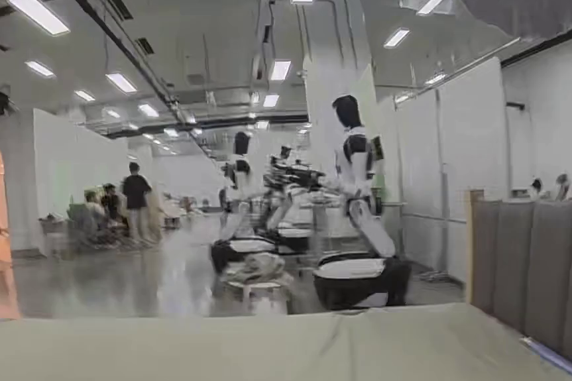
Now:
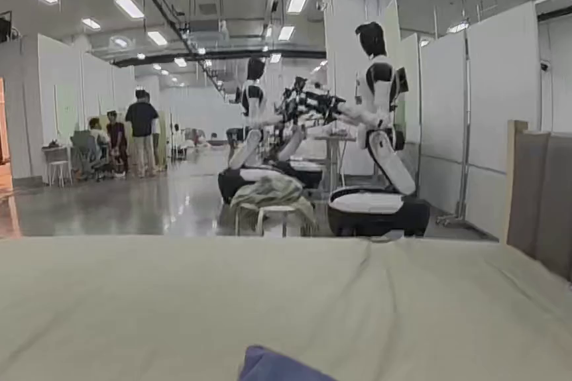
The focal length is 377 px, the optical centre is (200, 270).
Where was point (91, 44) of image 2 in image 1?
[85, 116]
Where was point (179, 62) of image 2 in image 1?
[170, 132]
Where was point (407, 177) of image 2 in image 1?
[387, 241]
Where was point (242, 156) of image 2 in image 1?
[233, 226]
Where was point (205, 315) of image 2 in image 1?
out of view
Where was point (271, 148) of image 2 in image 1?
[260, 216]
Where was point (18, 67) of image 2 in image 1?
[15, 140]
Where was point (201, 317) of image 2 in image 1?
out of view
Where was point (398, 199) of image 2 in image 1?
[379, 263]
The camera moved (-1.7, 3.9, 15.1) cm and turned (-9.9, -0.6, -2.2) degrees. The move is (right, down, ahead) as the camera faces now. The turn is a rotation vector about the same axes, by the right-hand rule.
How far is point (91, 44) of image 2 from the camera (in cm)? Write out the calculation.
In image 1: (85, 116)
Lens distortion: too large to triangulate
Depth ≈ 755.7 cm
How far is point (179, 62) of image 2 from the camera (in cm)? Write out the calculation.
In image 1: (170, 132)
Lens distortion: too large to triangulate
Depth ≈ 740.0 cm
